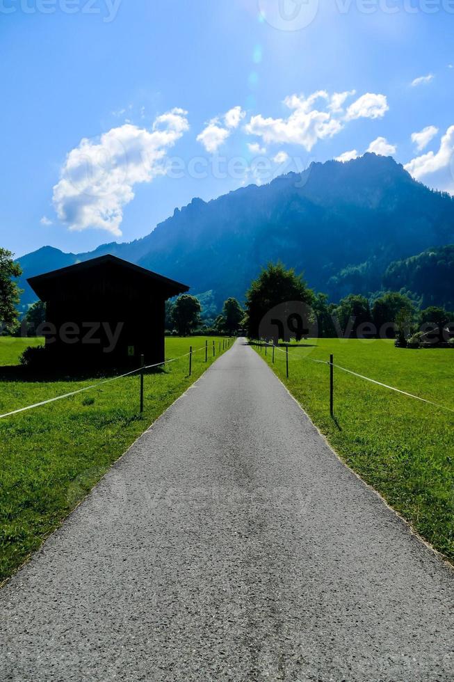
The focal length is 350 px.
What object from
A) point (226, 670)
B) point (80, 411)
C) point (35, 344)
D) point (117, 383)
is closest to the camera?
point (226, 670)

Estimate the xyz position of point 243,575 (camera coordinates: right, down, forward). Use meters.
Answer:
(0.14, 2.02, 3.00)

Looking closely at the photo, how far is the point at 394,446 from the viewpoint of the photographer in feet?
22.5

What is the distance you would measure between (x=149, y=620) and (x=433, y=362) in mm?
30938

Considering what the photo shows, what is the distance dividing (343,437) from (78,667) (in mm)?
6216

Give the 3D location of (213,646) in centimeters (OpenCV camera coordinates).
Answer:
(-9, 199, 227)

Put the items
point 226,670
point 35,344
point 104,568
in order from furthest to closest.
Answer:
1. point 35,344
2. point 104,568
3. point 226,670

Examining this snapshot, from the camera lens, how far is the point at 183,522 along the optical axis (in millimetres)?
3896

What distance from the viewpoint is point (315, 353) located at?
129 ft

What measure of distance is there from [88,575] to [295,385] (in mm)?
12324

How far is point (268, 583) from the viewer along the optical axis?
289 centimetres

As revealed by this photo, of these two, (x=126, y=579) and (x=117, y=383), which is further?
(x=117, y=383)

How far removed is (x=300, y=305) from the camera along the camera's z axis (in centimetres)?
5838

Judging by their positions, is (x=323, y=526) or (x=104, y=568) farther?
(x=323, y=526)

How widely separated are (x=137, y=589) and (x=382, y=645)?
183 cm

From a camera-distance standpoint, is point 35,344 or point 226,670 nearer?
point 226,670

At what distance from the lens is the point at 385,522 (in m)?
3.98

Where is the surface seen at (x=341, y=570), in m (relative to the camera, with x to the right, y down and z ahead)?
(1.02, 2.04, 3.08)

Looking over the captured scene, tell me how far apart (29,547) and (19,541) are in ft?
0.58

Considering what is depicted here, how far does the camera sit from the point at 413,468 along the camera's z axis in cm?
567

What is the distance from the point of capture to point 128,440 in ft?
23.6

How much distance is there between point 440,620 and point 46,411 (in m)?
10.2

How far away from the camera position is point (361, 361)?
28.7m
